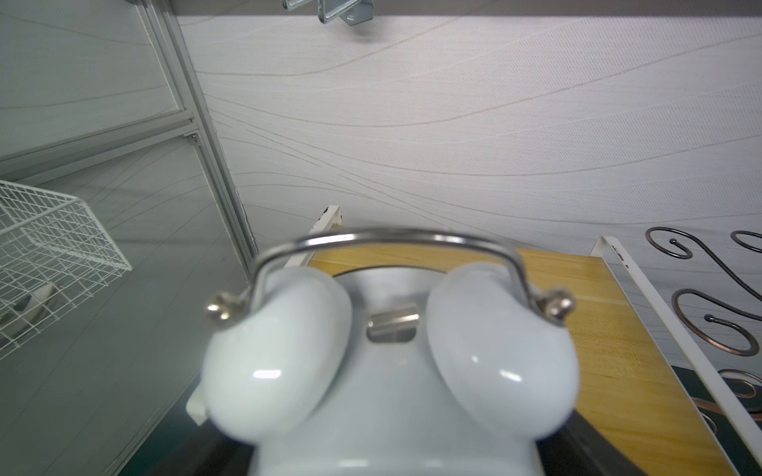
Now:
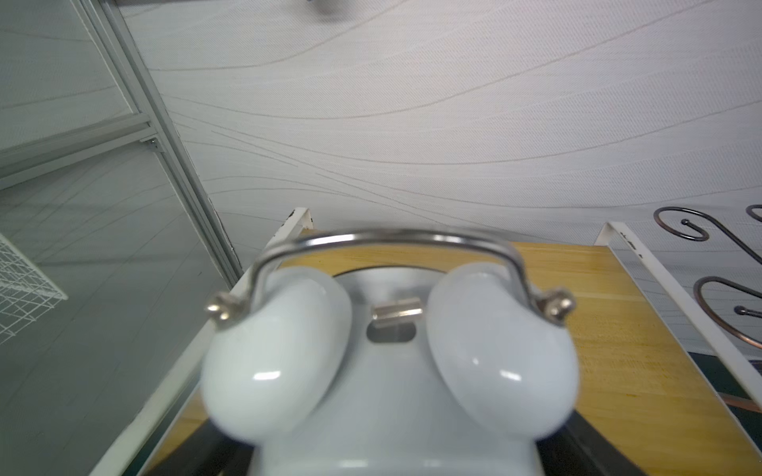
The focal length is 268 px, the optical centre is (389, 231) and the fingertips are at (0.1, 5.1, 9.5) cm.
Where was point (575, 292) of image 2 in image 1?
[573, 293]
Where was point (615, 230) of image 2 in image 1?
[608, 244]
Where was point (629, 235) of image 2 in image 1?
[619, 248]
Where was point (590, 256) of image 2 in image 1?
[585, 265]
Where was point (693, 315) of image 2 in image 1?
[670, 326]
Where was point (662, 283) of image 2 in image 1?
[646, 295]
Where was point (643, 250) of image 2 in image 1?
[630, 263]
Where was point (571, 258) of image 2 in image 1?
[568, 265]
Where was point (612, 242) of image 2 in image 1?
[606, 255]
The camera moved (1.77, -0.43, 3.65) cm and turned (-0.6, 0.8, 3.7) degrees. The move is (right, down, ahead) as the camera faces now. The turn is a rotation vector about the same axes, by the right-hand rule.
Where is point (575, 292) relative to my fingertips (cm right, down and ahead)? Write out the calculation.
Same point in image 1: (573, 293)
Lens distortion: small
Without the rotation = (573, 293) rotated by (0.6, -0.8, -3.7) degrees = (571, 278)
Shift in y = 278 - 292 = -14 px
Pixels from centre = 278 - 231 = 47 px
Depth = (focal length * move down - pixels from centre * move ahead) / shift = (268 * (-0.43) - 47 * 3.65) / (-14) = (-115.24 - 171.55) / (-14) = -286.79 / (-14) = 20.5 cm
Right of the camera ≈ 14.2 cm
Down from the camera ≈ 4.4 cm
From the fingertips = (right, down, depth) - fingertips = (14.2, 4.4, 20.5) - (0.1, 5.1, 9.5) = (14.1, -0.7, 11.0) cm
Is that point where the fingertips would close? no
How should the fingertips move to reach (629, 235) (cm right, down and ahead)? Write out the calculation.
Same point in image 1: (619, 248)
Lens distortion: small
Without the rotation = (619, 248) rotated by (0.6, -0.8, -3.7) degrees = (613, 230)
Shift in x = 613 - 629 = -16 px
Pixels from centre = 613 - 389 = 224 px
Depth = (focal length * move right - pixels from centre * move ahead) / shift = (268 * 1.77 - 224 * 3.65) / (-16) = (474.36 - 817.6) / (-16) = -343.24 / (-16) = 21.5 cm
Right of the camera = (x - centre x) * depth / focal length = (629 - 389) * 21.5 / 268 = 19.3 cm
Down from the camera = (y - centre y) * depth / focal length = (235 - 231) * 21.5 / 268 = 0.3 cm
From the fingertips = (right, down, depth) - fingertips = (19.3, 0.3, 21.5) - (0.1, 5.1, 9.5) = (19.2, -4.8, 12.0) cm
Is that point where the fingertips would close? no
